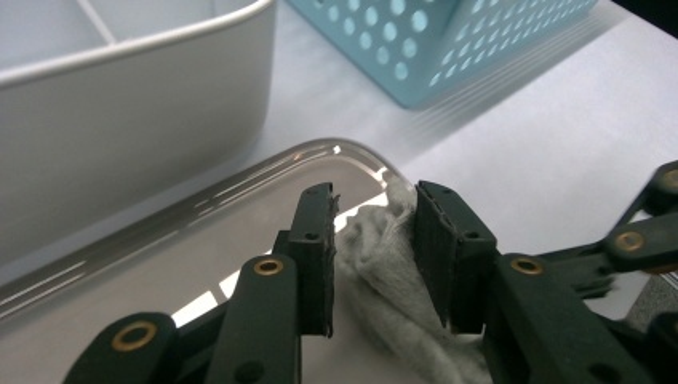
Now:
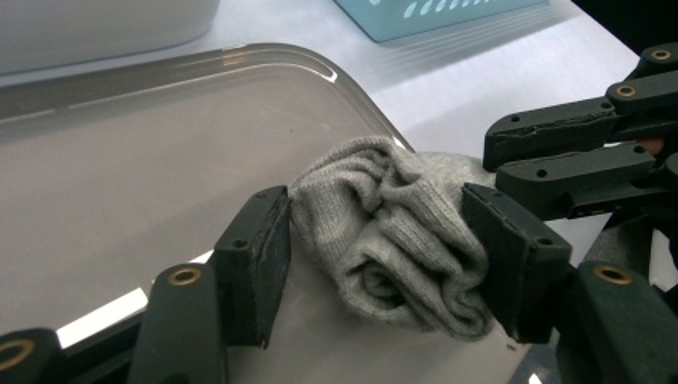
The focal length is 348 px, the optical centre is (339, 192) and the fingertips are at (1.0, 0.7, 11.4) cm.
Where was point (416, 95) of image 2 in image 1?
[448, 157]
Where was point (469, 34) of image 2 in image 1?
[498, 76]
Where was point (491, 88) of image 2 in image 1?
[525, 132]
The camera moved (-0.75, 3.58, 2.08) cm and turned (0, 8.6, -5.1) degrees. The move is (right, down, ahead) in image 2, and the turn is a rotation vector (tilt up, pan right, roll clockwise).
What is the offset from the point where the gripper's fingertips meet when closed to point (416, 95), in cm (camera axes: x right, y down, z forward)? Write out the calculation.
Match in image 1: (448, 157)
Lens distortion: small
Corrected for the turn = (448, 157) rotated by (0, -8.6, 5.1) degrees = (395, 165)
Shift in y = 165 − 95 = 70 px
Pixels from centre = 165 − 192 = -27 px
Depth = (focal length × move down − pixels from centre × move ahead) ÷ shift = (348 × 3.58 − (-27) × 2.08) ÷ 70 = (1245.84 − (-56.16)) ÷ 70 = 1302 ÷ 70 = 18.6 cm
Right of the camera = (x − centre x) × depth ÷ focal length = (416 − 339) × 18.6 ÷ 348 = 4.1 cm
Down from the camera = (y − centre y) × depth ÷ focal length = (95 − 192) × 18.6 ÷ 348 = -5.2 cm
From the fingertips = (right, down, depth) − fingertips = (4.1, -5.2, 18.6) − (1.0, 0.7, 11.4) = (3.1, -5.9, 7.2) cm
Between the fingers? no
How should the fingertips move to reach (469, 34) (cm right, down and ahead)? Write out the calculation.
Match in image 1: (498, 76)
Lens distortion: small
Corrected for the turn = (498, 76) rotated by (0, -8.6, 5.1) degrees = (447, 94)
Shift in y = 94 − 34 = 60 px
Pixels from centre = 94 − 192 = -98 px
Depth = (focal length × move down − pixels from centre × move ahead) ÷ shift = (348 × 3.58 − (-98) × 2.08) ÷ 60 = (1245.84 − (-203.84)) ÷ 60 = 1449.68 ÷ 60 = 24.2 cm
Right of the camera = (x − centre x) × depth ÷ focal length = (469 − 339) × 24.2 ÷ 348 = 9.0 cm
Down from the camera = (y − centre y) × depth ÷ focal length = (34 − 192) × 24.2 ÷ 348 = -11.0 cm
From the fingertips = (right, down, depth) − fingertips = (9.0, -11.0, 24.2) − (1.0, 0.7, 11.4) = (8.0, -11.7, 12.8) cm
Between the fingers? no
